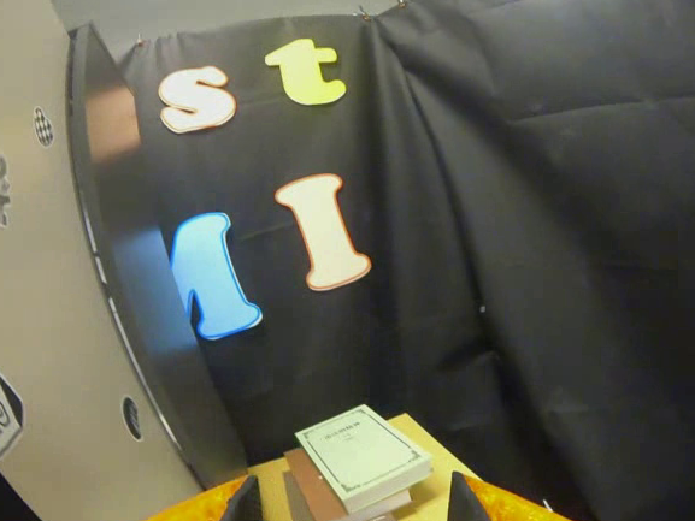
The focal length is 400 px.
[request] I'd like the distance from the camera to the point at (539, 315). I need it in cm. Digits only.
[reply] 72.5
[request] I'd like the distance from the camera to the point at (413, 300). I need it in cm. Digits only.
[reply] 93.7
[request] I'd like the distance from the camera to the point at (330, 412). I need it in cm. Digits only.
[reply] 86.3
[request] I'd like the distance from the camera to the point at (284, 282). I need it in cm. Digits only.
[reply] 86.7
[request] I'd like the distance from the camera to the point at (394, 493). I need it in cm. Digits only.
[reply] 49.2
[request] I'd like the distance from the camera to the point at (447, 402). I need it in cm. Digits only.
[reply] 92.4
